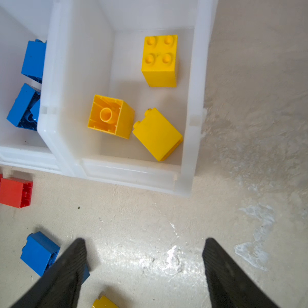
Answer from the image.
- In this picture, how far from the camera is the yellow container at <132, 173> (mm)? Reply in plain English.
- That's 161 mm.
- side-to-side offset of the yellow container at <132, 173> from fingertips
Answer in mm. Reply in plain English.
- Just about 9 mm to the left.
